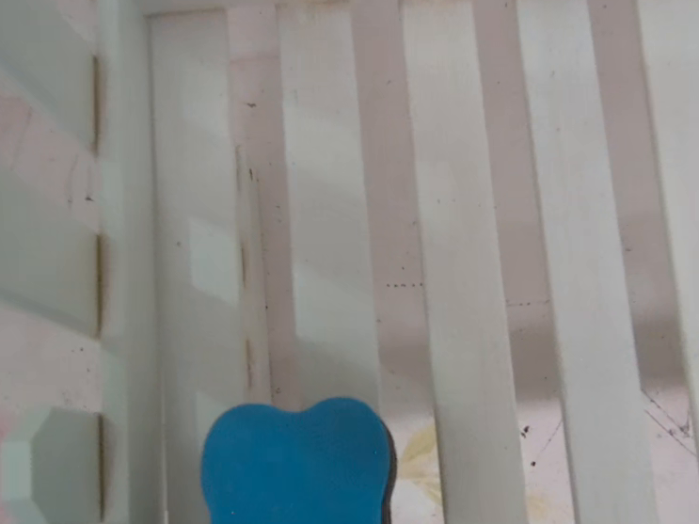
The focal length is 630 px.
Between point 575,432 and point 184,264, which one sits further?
point 184,264

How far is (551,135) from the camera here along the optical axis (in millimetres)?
160

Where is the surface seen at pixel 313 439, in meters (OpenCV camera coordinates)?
(-0.007, 0.034, 0.128)

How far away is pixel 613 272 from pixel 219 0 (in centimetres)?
11.5

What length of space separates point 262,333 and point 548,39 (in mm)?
101

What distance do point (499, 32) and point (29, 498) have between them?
146mm

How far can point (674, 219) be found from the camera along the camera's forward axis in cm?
15.1

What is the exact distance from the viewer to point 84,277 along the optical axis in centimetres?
14.1

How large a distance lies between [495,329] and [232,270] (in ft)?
0.212

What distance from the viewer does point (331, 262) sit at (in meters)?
0.157

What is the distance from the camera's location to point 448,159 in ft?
0.529

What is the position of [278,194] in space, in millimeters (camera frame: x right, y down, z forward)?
(-16, -15, 165)

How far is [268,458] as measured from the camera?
128mm

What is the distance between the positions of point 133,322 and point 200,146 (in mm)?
47

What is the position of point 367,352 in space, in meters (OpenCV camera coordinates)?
(0.005, 0.021, 0.150)

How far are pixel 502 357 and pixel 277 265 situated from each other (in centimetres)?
5.9

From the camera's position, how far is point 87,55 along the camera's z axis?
157 millimetres

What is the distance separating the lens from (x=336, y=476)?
12.5 centimetres

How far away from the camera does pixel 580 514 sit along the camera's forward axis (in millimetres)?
133
